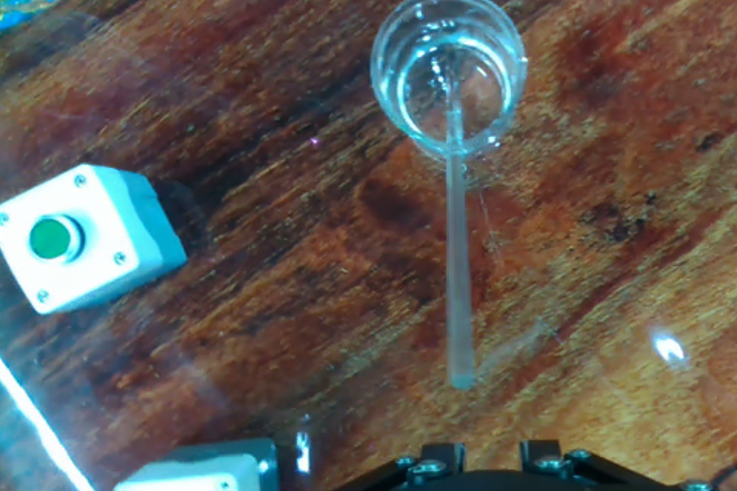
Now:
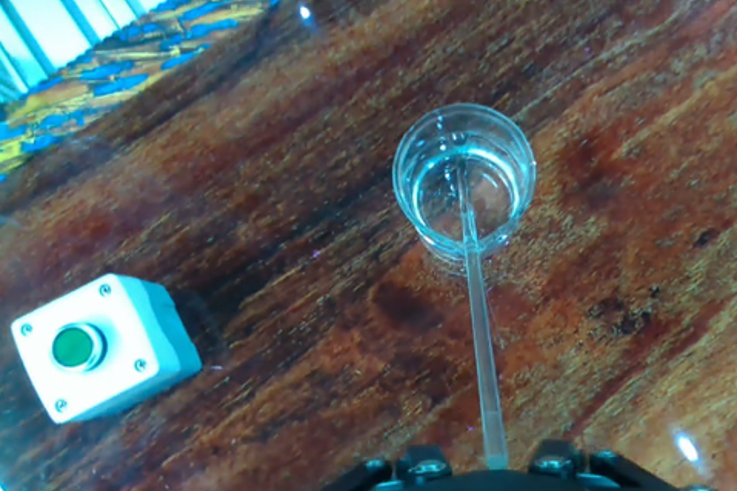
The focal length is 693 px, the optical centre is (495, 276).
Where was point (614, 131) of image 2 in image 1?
[619, 21]
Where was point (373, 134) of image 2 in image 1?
[358, 18]
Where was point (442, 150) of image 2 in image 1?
[426, 40]
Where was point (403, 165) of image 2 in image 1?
[385, 55]
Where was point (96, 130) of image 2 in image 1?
[67, 6]
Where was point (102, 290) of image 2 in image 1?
[77, 181]
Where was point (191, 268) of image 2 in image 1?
[172, 158]
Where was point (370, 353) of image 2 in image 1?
[356, 252]
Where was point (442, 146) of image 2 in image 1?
[425, 36]
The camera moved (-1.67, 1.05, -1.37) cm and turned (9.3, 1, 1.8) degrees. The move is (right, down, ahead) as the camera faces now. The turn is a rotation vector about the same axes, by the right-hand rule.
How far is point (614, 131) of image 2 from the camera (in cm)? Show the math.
In image 1: (619, 21)
Lens distortion: small
Without the rotation = (619, 21) rotated by (-9.3, -1, -1.8) degrees = (595, 140)
Shift in x = 595 - 614 = -19 px
Pixels from centre = 595 - 495 = 100 px
Depth = (focal length * move right - pixels from centre * move ahead) / shift = (693 * (-1.67) - 100 * (-1.37)) / (-19) = (-1157.31 - (-137)) / (-19) = -1020.31 / (-19) = 53.7 cm
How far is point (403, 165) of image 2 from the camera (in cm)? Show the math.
In image 1: (385, 55)
Lens distortion: small
Without the rotation = (385, 55) rotated by (-9.3, -1, -1.8) degrees = (372, 177)
Shift in x = 372 - 403 = -31 px
Pixels from centre = 372 - 495 = -123 px
Depth = (focal length * move right - pixels from centre * move ahead) / shift = (693 * (-1.67) - (-123) * (-1.37)) / (-31) = (-1157.31 - 168.51) / (-31) = -1325.82 / (-31) = 42.8 cm
